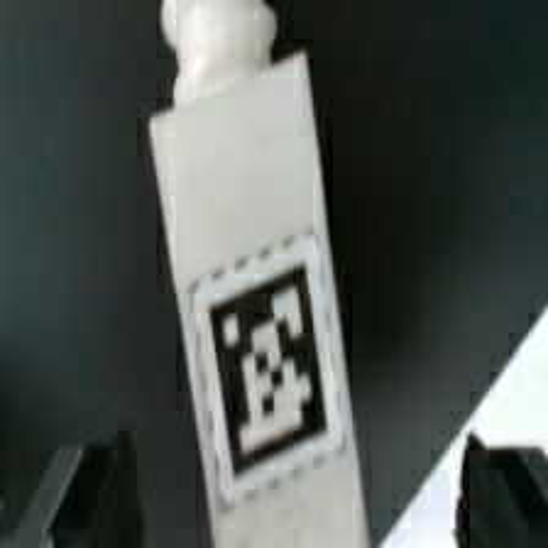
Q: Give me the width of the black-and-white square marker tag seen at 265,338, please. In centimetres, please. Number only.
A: 2.5
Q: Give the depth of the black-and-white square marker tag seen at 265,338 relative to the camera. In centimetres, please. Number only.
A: 7.6
